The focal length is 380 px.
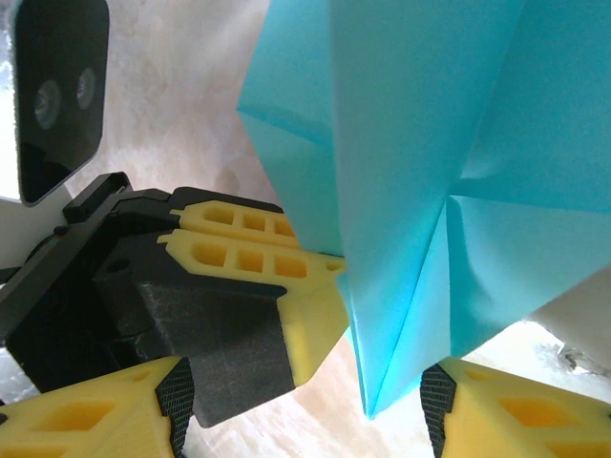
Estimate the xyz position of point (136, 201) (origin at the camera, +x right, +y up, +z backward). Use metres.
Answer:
(-0.055, 0.010, -0.121)

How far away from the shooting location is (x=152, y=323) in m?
0.101

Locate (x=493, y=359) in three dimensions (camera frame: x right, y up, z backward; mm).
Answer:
(56, -37, -110)

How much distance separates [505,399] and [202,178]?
0.594 ft

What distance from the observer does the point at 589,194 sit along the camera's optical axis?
8.0cm

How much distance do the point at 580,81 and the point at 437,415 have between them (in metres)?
0.077

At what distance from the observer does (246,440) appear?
0.279 meters

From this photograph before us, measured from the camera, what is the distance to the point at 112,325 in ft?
0.341

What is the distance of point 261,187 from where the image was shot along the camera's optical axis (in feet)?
0.564

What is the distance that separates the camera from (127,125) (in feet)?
0.896

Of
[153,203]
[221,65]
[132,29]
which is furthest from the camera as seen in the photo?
[132,29]

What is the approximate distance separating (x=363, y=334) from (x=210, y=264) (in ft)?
0.166

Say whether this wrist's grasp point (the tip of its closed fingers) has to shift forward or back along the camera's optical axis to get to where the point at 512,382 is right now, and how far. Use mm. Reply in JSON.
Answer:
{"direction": "back", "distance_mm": 19}

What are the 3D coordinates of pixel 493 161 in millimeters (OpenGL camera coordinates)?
(46, 17, -91)

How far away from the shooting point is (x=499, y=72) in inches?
3.36

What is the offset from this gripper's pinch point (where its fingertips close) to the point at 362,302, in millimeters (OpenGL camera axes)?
(15, 16, -13)

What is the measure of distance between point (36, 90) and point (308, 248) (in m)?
0.078

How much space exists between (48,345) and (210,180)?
0.135 meters

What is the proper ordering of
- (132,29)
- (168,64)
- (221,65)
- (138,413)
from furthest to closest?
1. (132,29)
2. (168,64)
3. (221,65)
4. (138,413)

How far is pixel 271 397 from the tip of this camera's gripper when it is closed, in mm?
27

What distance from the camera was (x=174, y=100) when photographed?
0.686 ft

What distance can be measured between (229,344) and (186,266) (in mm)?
24

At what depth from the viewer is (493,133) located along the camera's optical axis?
9.0 centimetres

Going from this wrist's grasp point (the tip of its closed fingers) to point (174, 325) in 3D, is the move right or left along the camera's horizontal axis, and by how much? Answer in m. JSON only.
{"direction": "left", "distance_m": 0.034}

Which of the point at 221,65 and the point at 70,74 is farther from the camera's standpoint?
the point at 221,65

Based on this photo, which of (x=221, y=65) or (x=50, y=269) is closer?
(x=50, y=269)
